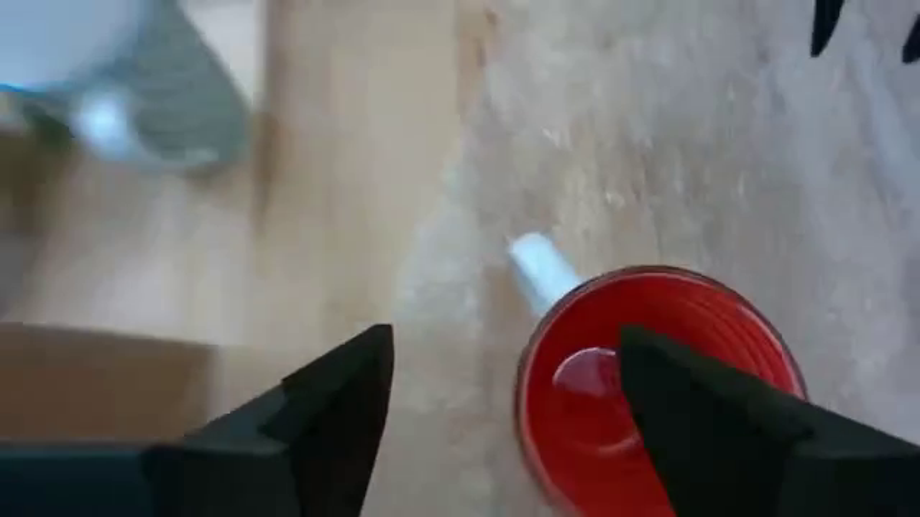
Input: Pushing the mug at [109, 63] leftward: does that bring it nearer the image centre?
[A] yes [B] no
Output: B
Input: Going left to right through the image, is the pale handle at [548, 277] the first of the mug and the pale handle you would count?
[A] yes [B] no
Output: B
